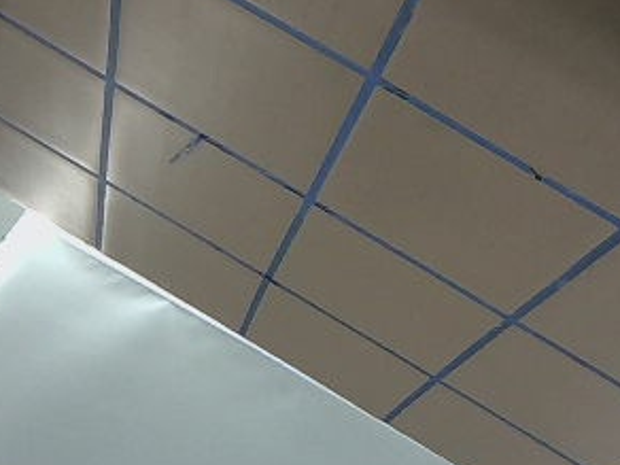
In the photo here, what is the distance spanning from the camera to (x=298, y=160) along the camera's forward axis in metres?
0.943

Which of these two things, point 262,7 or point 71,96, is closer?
point 262,7

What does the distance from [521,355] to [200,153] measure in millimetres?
397

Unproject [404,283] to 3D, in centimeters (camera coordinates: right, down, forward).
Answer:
(9.9, 5.3, 104.0)

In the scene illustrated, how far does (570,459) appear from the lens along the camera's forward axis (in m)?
1.215

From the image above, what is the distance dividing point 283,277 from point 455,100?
472 mm

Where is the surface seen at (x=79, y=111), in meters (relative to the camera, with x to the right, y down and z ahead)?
(-0.253, -0.133, 1.082)

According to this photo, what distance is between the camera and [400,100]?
78.8 cm

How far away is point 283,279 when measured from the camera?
118.2 cm

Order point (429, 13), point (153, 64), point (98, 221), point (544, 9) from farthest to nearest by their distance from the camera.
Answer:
point (98, 221) > point (153, 64) > point (429, 13) > point (544, 9)

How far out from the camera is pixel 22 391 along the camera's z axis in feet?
7.651

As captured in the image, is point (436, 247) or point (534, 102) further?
point (436, 247)

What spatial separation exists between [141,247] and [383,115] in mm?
599

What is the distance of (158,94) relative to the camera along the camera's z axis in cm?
96.8

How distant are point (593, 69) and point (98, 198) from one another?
2.494ft

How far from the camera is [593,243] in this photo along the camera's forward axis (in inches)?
32.39

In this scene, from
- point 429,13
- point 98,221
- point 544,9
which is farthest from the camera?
point 98,221

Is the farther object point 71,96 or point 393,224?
point 71,96

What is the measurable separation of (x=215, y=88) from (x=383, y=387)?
21.88 inches

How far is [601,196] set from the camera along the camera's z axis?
76.2 cm

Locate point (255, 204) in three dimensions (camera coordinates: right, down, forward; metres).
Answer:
(-0.058, -0.030, 1.059)

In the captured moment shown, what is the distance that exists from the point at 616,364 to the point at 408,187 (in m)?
0.280

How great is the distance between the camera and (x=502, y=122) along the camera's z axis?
0.746 metres
